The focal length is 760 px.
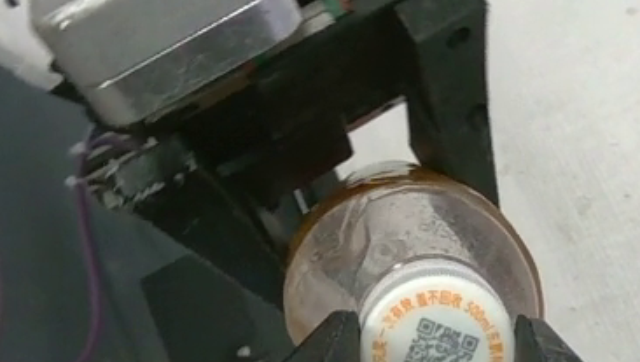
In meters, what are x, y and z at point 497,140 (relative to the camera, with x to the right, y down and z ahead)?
(0.126, -0.029, 0.527)

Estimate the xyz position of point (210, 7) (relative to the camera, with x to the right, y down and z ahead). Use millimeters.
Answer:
(-18, -30, 141)

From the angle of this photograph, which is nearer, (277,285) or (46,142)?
(277,285)

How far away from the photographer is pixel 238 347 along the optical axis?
0.551 metres

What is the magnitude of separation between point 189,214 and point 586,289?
351 millimetres

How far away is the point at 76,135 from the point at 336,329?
1.838 feet

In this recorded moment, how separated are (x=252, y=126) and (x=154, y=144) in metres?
0.036

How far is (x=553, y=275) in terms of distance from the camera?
48.8cm

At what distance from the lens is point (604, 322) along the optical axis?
46.7 cm

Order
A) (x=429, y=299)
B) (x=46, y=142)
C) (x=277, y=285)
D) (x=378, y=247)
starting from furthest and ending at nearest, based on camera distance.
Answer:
(x=46, y=142) → (x=277, y=285) → (x=378, y=247) → (x=429, y=299)

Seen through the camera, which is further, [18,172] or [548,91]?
[18,172]

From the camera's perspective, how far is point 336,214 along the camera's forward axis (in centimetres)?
19.1

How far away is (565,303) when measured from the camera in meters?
0.480

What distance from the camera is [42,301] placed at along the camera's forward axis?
24.62 inches

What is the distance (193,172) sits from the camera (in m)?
0.191

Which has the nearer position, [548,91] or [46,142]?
[548,91]

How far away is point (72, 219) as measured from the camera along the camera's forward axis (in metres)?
0.634

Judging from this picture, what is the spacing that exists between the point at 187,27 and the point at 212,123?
7.4 cm

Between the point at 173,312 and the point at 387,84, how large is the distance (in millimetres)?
392

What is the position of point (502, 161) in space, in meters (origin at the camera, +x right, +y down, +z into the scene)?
(0.129, -0.014, 0.522)

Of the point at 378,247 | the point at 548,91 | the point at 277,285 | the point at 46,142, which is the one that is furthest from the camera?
the point at 46,142

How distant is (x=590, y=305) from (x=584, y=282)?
1.5 centimetres

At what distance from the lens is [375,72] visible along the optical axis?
8.56 inches
